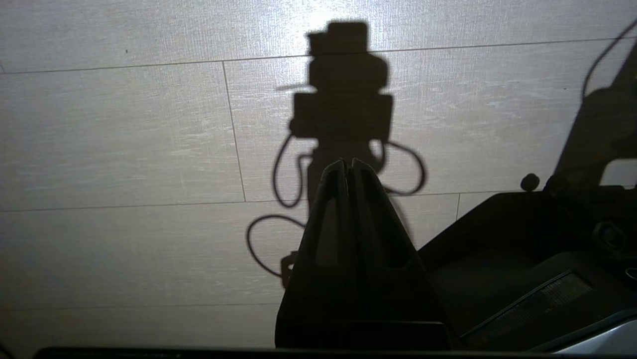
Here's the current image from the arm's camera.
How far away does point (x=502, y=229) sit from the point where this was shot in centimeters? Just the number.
47.0
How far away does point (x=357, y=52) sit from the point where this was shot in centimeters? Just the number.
39.0
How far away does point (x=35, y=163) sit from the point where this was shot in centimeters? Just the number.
46.1
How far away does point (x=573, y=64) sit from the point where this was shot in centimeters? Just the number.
39.1
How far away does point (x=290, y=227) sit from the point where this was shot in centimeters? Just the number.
49.1
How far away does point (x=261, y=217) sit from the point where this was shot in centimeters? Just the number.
48.4
